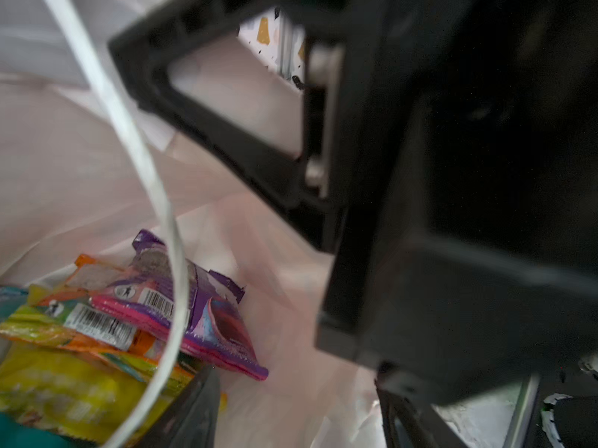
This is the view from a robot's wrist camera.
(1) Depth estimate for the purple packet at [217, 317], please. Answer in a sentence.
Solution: The depth of the purple packet at [217, 317] is 20.5 cm.
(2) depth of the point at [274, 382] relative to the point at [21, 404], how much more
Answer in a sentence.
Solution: From the viewpoint, the point at [274, 382] is farther than the point at [21, 404] by approximately 7.8 cm.
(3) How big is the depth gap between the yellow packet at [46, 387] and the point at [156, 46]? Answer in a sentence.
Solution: The depth of the yellow packet at [46, 387] minus the depth of the point at [156, 46] comes out to 6.4 cm.
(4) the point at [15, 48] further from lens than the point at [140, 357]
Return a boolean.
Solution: false
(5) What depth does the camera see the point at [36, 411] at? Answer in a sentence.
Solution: The point at [36, 411] sits 11.9 cm from the camera.
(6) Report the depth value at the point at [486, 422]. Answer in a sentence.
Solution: From where the picture was taken, the point at [486, 422] is about 28.0 cm away.
